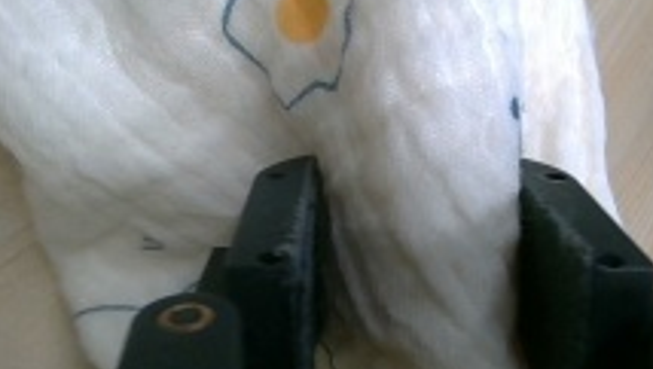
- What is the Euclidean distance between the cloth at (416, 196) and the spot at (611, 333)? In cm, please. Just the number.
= 3.0
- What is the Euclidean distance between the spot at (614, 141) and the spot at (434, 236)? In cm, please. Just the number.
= 16.0
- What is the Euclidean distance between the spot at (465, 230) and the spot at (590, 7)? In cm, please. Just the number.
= 17.6
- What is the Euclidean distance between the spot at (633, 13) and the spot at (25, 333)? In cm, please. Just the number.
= 23.7
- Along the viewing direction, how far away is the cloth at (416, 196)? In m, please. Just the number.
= 0.090
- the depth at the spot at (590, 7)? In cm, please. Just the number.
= 23.3
